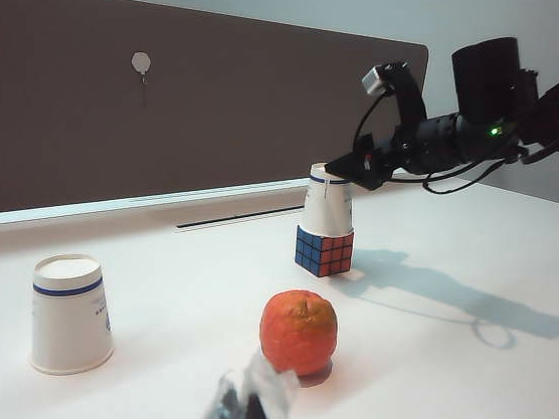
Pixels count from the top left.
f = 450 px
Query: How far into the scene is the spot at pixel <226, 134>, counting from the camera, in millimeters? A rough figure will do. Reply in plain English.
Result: It's about 892 mm away.
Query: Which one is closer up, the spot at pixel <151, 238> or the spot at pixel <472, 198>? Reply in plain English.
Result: The nearer one is the spot at pixel <151, 238>.
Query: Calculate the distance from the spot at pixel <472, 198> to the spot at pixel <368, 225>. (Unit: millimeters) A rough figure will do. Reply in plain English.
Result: roughly 368 mm
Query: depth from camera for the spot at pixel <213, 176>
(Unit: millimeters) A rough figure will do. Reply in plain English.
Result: Close to 903 mm.
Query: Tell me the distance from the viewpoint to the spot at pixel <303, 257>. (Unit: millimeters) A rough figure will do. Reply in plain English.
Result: About 619 mm from the camera.
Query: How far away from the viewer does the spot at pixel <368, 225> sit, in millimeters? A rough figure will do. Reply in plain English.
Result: Close to 810 mm.
